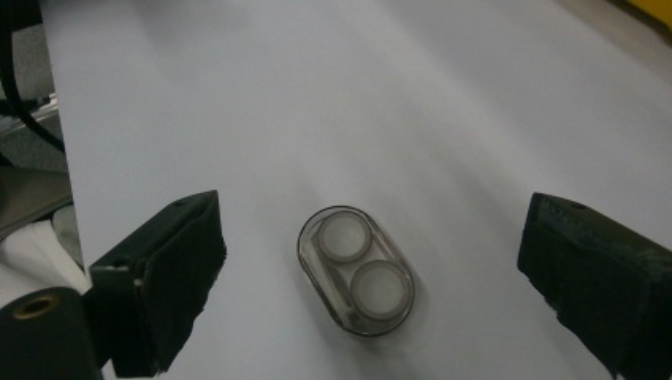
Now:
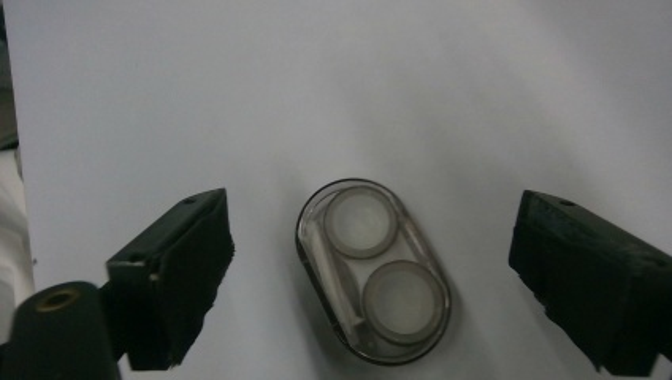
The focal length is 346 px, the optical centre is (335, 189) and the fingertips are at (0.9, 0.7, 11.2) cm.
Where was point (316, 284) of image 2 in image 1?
[316, 284]
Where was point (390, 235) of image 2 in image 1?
[366, 243]
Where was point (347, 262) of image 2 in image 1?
[337, 268]
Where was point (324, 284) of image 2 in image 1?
[321, 284]
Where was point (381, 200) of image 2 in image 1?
[357, 220]
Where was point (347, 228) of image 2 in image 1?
[335, 242]
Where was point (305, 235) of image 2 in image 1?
[304, 252]
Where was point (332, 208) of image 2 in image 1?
[322, 228]
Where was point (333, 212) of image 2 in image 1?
[324, 232]
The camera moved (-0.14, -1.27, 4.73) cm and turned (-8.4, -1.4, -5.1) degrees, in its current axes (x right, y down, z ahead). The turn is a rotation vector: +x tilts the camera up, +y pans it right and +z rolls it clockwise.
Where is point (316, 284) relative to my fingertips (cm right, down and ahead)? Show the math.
Match in image 1: (316, 284)
Lens distortion: small
Corrected for the turn = (316, 284) rotated by (8.4, 1.4, 5.1) degrees = (319, 230)
Parallax in y = 230 - 284 = -54 px
Pixels from centre = 230 - 189 = 41 px
Depth = (focal length * move down - pixels from centre * move ahead) / parallax = (346 * (-1.27) - 41 * 4.73) / (-54) = (-439.42 - 193.93) / (-54) = -633.35 / (-54) = 11.7 cm
Right of the camera = (x - centre x) * depth / focal length = (316 - 335) * 11.7 / 346 = -0.6 cm
Down from the camera = (y - centre y) * depth / focal length = (284 - 189) * 11.7 / 346 = 3.2 cm
Offset = (right, down, depth) - fingertips = (-0.6, 3.2, 11.7) - (0.9, 0.7, 11.2) = (-1.5, 2.5, 0.5) cm
Between the fingers? no
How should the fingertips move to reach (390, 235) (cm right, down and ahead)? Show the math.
Match in image 1: (366, 243)
Lens distortion: small
Corrected for the turn = (366, 243) rotated by (8.4, 1.4, 5.1) degrees = (371, 195)
Parallax in y = 195 - 235 = -40 px
Pixels from centre = 195 - 189 = 6 px
Depth = (focal length * move down - pixels from centre * move ahead) / parallax = (346 * (-1.27) - 6 * 4.73) / (-40) = (-439.42 - 28.38) / (-40) = -467.8 / (-40) = 11.7 cm
Right of the camera = (x - centre x) * depth / focal length = (390 - 335) * 11.7 / 346 = 1.9 cm
Down from the camera = (y - centre y) * depth / focal length = (235 - 189) * 11.7 / 346 = 1.6 cm
Offset = (right, down, depth) - fingertips = (1.9, 1.6, 11.7) - (0.9, 0.7, 11.2) = (1.0, 0.9, 0.5) cm
Between the fingers? yes
